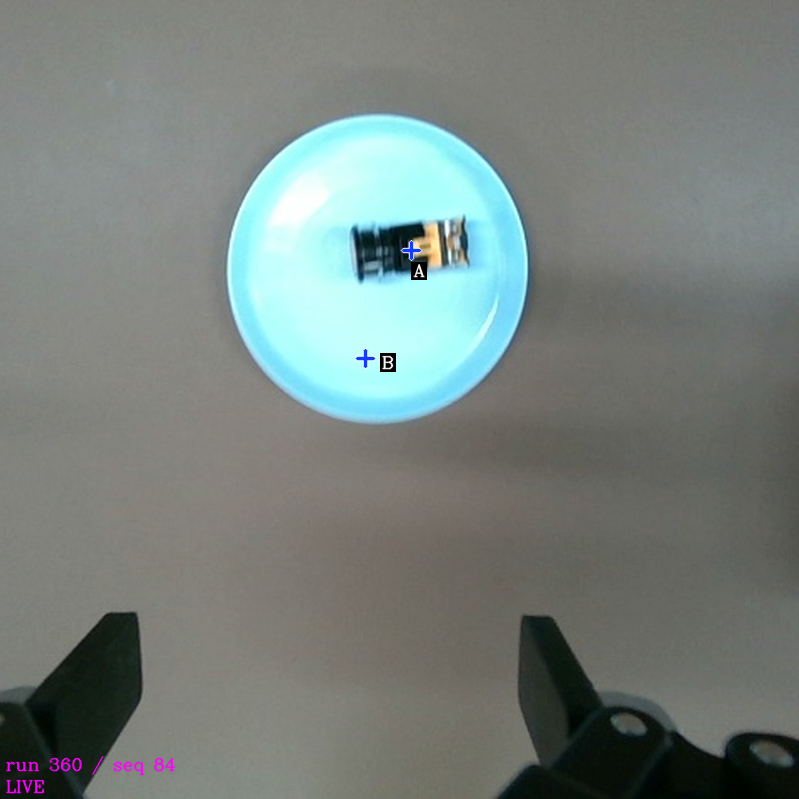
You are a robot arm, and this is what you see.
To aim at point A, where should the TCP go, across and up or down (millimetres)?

34 millimeters to the right, then 134 millimeters up

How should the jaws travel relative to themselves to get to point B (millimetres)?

7 millimeters to the right, then 70 millimeters up, then 271 millimeters forward

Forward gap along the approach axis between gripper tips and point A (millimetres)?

224 millimeters

